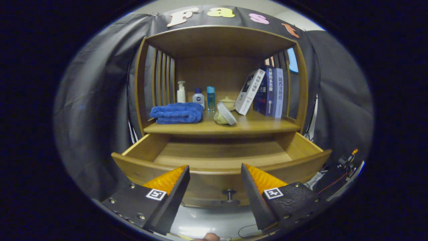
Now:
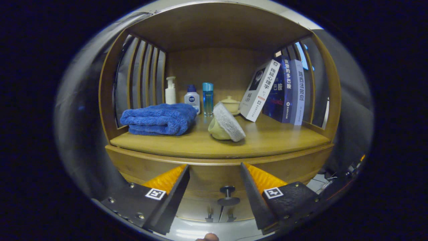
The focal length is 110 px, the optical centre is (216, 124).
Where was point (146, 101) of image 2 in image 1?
[164, 100]
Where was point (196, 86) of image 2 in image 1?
[201, 88]
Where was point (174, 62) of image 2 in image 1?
[181, 68]
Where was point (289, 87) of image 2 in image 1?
[270, 89]
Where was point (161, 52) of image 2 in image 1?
[171, 59]
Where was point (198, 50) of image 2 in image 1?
[202, 58]
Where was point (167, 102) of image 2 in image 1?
[179, 101]
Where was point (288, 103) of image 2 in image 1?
[270, 102]
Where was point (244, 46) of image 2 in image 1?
[240, 55]
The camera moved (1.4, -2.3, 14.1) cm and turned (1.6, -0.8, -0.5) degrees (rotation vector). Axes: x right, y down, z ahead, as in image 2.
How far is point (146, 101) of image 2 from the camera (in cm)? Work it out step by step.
Match in image 1: (164, 100)
Lens distortion: too large to triangulate
Depth by eye ≈ 32.2 cm
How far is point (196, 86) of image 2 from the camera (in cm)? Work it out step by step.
Match in image 1: (201, 88)
Lens distortion: too large to triangulate
Depth by eye ≈ 48.3 cm
